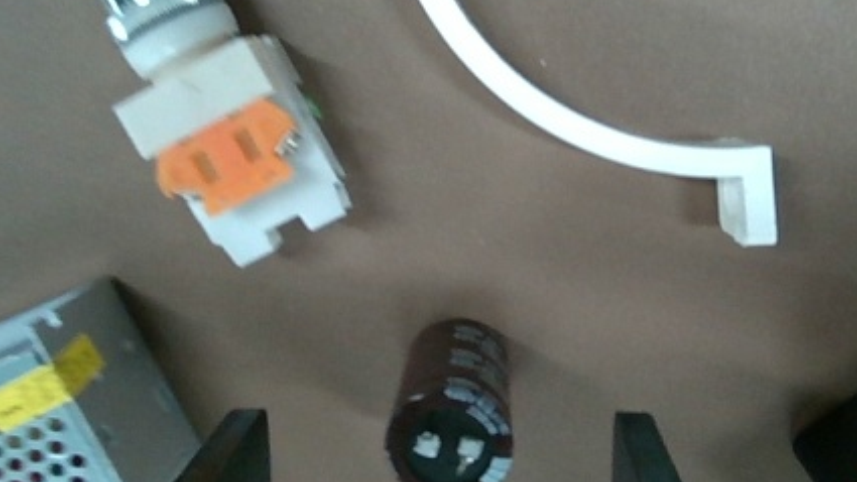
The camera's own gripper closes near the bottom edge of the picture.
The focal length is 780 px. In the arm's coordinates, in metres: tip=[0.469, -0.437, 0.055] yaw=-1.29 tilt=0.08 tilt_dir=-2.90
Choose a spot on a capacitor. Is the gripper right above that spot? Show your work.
Capacitor: pixel (452, 410)
Where the gripper would land: (443, 437)
Offset right in the picture ≈ 0.002 m
Offset up in the picture ≈ 0.007 m
Picture right, in the arm's axes = (cos(yaw), sin(yaw)) = (cos(-1.29), sin(-1.29)) = (0.277, -0.961)
Picture up, in the arm's axes = (-sin(yaw), cos(yaw)) = (0.961, 0.277)
Move = offset right · picture right + offset up · picture up = 0.002 · (0.277, -0.961) + 0.007 · (0.961, 0.277) = (0.007, 0.000) m
New position = tip + move = (0.469, -0.437) + (0.007, 0.000) = (0.476, -0.437) m
Distance to move = √(0.007² + 0.000²) = 0.007 m
Lined up (within 0.02 m)? 0.007 < 0.02, so yes
